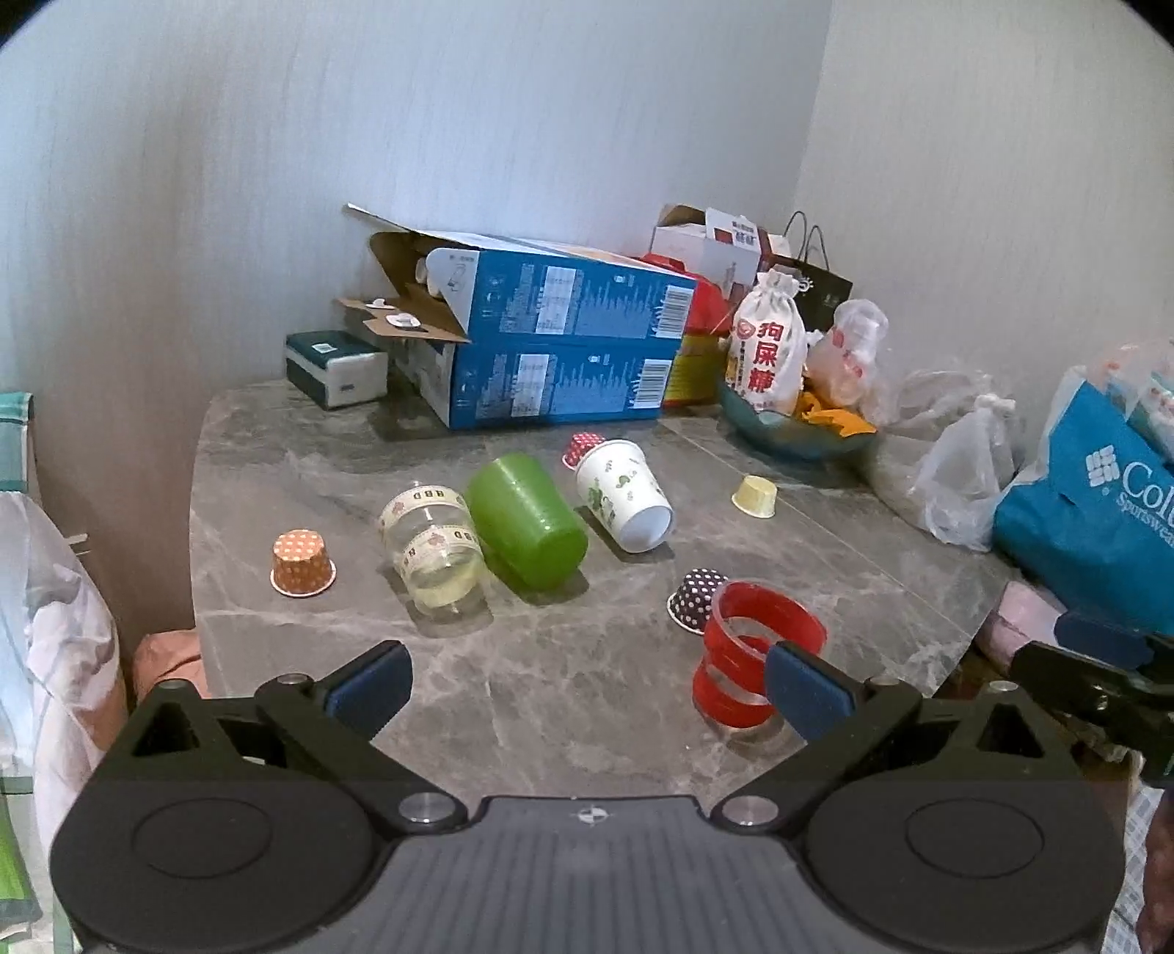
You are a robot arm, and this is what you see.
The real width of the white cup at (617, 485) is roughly 2 in.
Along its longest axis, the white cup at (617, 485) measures 4 in.
